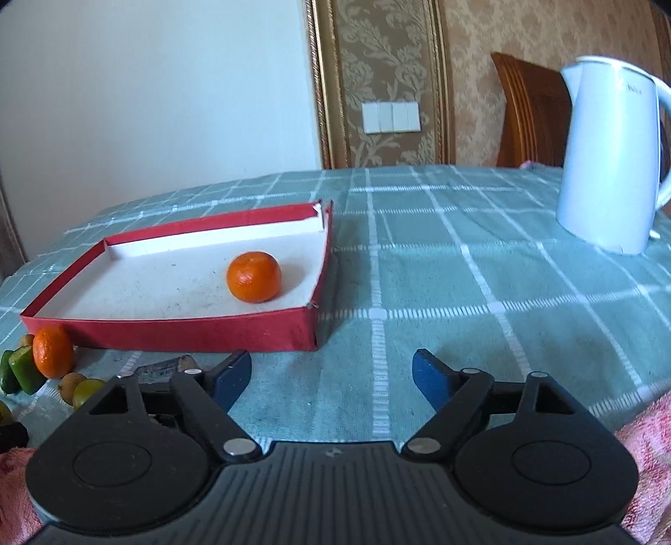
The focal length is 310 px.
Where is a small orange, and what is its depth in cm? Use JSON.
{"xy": [255, 273], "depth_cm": 23.0}
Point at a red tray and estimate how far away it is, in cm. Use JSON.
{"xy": [150, 288], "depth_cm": 28.0}
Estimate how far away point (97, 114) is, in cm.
67.6
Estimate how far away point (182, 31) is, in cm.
62.2
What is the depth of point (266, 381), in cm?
17.6
